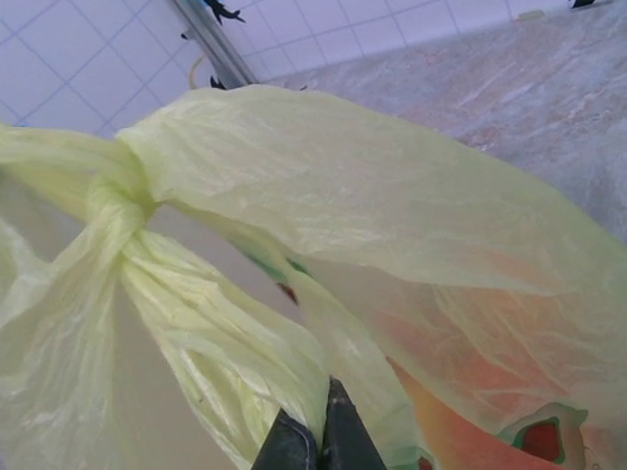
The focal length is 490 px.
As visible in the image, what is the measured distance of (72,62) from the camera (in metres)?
0.700

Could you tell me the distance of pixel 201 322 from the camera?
114 millimetres

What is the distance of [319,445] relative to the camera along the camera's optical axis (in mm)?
75

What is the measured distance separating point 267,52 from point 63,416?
788mm

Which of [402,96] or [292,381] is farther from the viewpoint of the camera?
[402,96]

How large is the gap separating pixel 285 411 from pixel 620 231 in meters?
0.318

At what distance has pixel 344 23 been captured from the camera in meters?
0.710

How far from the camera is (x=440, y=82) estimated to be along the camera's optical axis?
0.550 meters

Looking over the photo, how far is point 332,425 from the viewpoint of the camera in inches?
2.90

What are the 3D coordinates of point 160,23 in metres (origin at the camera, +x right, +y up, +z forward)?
(-0.252, 0.348, 0.797)

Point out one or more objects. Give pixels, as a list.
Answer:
- thin translucent plastic bag (403, 214)

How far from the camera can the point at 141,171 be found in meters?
0.142

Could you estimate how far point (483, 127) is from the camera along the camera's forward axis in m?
0.460

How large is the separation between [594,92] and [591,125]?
0.138 feet

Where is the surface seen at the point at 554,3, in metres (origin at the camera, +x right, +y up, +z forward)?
(0.272, 0.262, 0.549)

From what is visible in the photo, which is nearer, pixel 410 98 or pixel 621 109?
pixel 621 109

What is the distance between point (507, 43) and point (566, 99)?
0.139 m

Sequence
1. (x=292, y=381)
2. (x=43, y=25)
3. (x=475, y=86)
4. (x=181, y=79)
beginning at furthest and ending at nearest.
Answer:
1. (x=181, y=79)
2. (x=43, y=25)
3. (x=475, y=86)
4. (x=292, y=381)
